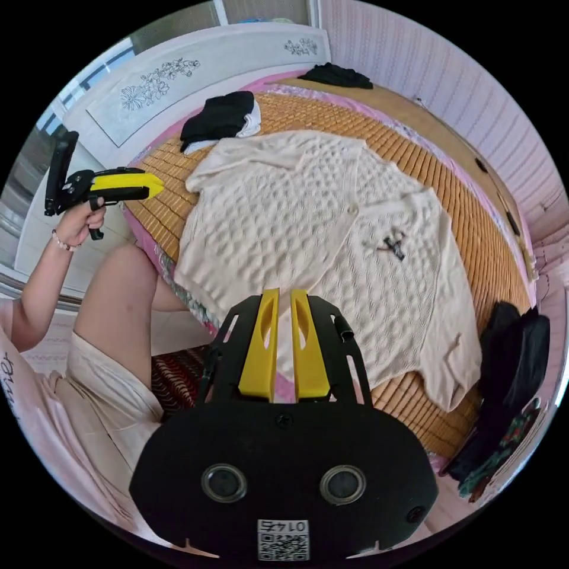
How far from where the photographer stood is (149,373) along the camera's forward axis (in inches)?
10.52

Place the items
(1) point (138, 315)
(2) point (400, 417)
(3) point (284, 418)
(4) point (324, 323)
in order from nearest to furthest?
(3) point (284, 418) < (4) point (324, 323) < (2) point (400, 417) < (1) point (138, 315)

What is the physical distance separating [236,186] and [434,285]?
45.1 centimetres

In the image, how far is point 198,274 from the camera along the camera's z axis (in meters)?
0.270

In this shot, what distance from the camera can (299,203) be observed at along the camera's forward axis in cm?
28.3

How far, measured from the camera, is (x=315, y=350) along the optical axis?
0.073 meters

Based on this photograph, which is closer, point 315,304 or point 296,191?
point 315,304

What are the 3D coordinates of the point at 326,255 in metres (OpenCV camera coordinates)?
(0.067, -0.057, 0.263)

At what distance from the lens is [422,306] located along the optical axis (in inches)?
9.64

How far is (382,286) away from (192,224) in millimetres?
373

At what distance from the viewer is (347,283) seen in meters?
0.255

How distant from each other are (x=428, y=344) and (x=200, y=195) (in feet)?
1.833

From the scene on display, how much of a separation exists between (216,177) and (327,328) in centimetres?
41.1

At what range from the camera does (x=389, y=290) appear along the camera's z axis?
0.829ft

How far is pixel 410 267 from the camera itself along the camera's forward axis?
0.260 metres

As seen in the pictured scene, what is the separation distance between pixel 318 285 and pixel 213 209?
25.1cm

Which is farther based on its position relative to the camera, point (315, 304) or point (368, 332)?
point (368, 332)

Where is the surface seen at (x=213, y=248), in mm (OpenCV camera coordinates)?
(-130, -74, 275)

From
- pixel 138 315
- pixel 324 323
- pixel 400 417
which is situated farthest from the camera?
pixel 138 315

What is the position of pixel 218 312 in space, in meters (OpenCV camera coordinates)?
(-0.112, 0.037, 0.260)

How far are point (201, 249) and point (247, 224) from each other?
97 mm

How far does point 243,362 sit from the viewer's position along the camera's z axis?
0.067m

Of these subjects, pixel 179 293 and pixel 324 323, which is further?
pixel 179 293
